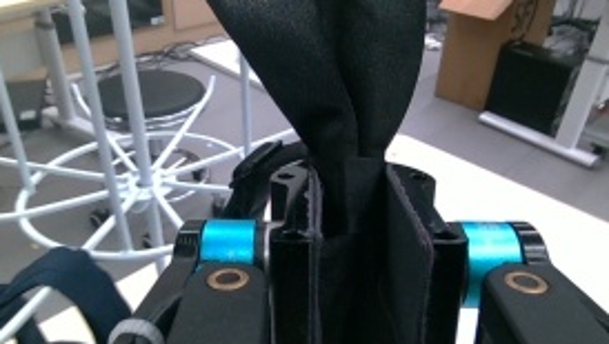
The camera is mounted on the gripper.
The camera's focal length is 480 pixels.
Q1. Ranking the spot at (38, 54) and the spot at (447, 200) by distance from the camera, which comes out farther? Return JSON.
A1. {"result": "spot at (38, 54)"}

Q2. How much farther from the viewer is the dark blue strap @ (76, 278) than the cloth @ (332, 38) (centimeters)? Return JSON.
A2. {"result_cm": 8}

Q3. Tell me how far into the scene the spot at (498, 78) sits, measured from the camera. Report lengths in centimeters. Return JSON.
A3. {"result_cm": 209}

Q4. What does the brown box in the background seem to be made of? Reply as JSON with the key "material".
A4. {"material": "cardboard"}

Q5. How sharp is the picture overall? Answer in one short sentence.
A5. The picture is somewhat soft and grainy, without crisp fine detail.

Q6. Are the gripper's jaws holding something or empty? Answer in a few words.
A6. Holding black fabric

